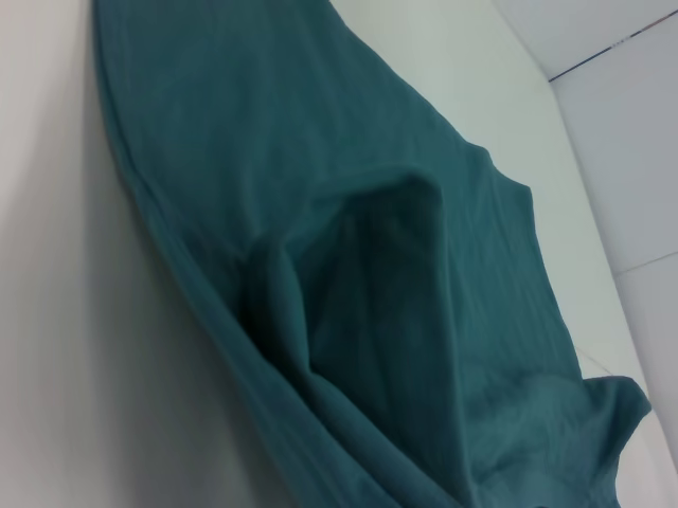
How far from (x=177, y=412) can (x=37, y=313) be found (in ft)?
0.192

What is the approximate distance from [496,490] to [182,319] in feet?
0.746

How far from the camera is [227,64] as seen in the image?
0.335 metres

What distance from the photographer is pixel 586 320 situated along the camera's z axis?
71.9 cm

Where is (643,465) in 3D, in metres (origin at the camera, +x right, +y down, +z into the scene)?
(0.322, 0.215, 0.675)

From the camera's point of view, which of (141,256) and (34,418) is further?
(141,256)

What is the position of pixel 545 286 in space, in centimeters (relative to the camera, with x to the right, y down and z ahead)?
(20.2, 2.7, 61.5)

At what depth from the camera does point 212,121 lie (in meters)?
0.307

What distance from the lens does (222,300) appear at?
0.858ft

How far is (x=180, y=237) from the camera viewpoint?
258 millimetres

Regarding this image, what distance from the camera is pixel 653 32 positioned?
3.294ft

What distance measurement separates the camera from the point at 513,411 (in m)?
0.432

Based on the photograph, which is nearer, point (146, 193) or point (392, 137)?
point (146, 193)

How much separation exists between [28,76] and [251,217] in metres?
0.108

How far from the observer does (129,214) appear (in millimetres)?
246

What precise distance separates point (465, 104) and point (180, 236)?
18.75 inches

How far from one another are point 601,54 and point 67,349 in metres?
1.054

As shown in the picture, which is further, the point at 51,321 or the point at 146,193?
the point at 146,193

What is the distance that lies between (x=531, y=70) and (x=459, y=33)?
306 mm

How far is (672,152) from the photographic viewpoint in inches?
36.48

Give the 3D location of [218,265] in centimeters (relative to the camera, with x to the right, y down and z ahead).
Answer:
(-4.7, 0.3, 27.0)

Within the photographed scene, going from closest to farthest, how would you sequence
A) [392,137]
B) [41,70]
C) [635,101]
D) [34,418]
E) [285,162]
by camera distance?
1. [34,418]
2. [41,70]
3. [285,162]
4. [392,137]
5. [635,101]

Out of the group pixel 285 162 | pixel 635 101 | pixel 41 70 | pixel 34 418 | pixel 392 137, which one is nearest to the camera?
pixel 34 418
